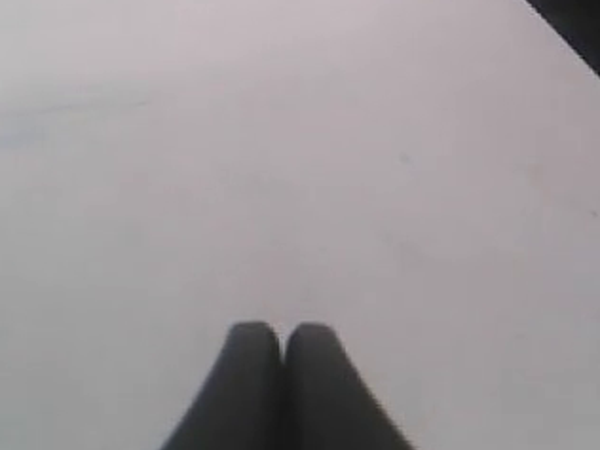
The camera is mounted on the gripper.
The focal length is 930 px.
Say the depth of the spot at <350, 35>. [cm]

55.4 cm.

how far the spot at <487, 230> from the spot at <403, 264>
[cm]

Roughly 4.4 cm.

I want to know how far the spot at <357, 93> is from the camera. [cm]

Close to 50.1 cm.

What's the depth of the spot at <403, 264> in this frame in cm?

It's roughly 39.4 cm from the lens.

Which is nearer in depth, the spot at <141, 393> or the spot at <270, 380>?

the spot at <270, 380>

What is the depth value of the spot at <526, 390> in cm?

I'd say 34.3 cm.

Can you estimate how far the spot at <357, 93> is from the spot at <270, 380> in cm?

They're about 41.1 cm apart.

